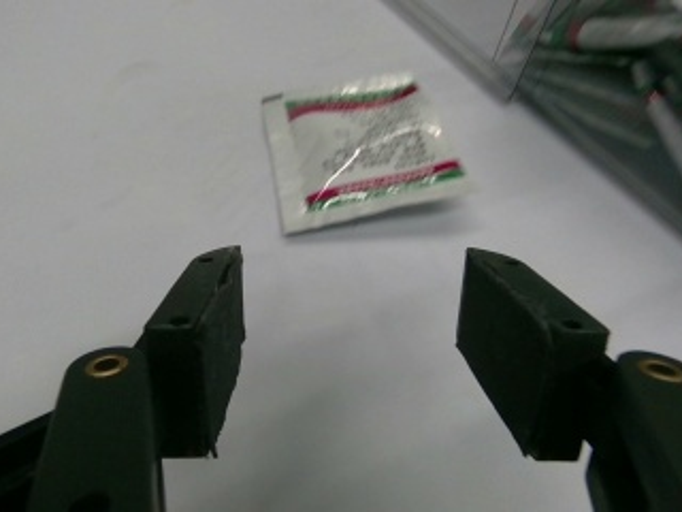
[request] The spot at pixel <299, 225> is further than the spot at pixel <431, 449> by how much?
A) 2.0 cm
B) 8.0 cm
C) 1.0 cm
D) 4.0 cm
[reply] D
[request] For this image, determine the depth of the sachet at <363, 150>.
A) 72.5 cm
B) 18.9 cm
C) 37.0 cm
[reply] B
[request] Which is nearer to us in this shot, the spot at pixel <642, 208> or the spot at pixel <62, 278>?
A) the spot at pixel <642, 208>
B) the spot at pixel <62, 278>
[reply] B
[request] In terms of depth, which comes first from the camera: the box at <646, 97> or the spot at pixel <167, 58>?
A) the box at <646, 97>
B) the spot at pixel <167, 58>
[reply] A
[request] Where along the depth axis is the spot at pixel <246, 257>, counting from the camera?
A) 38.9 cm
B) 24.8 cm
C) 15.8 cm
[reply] C
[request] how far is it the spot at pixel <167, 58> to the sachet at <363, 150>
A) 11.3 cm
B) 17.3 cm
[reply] A
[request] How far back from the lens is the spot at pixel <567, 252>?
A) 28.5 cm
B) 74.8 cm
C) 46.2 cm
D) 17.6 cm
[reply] D
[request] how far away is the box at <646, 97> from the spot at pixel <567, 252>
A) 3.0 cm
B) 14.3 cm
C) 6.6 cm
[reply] C
